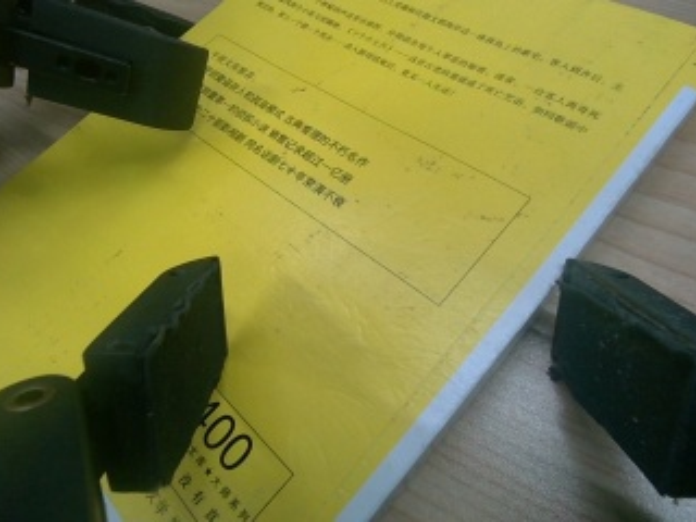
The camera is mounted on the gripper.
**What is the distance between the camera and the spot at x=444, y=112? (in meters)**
0.125 meters

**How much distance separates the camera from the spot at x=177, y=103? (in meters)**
0.125 meters

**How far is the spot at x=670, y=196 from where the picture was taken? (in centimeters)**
11.6 centimeters

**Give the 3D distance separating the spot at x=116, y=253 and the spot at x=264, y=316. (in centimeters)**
3.8 centimeters

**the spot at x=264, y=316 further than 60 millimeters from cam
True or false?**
true

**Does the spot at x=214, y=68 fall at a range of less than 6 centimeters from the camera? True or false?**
false

